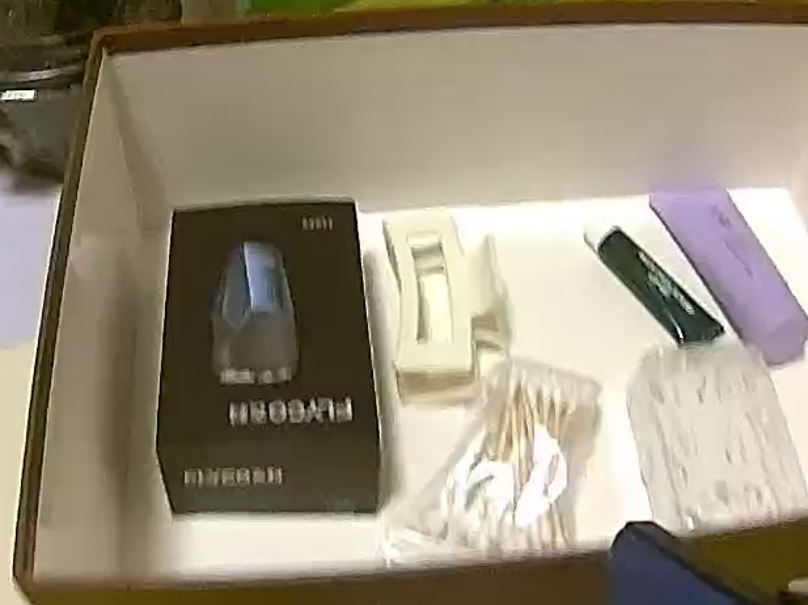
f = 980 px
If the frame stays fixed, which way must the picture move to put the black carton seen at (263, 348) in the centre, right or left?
right
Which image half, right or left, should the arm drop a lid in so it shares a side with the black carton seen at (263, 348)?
left
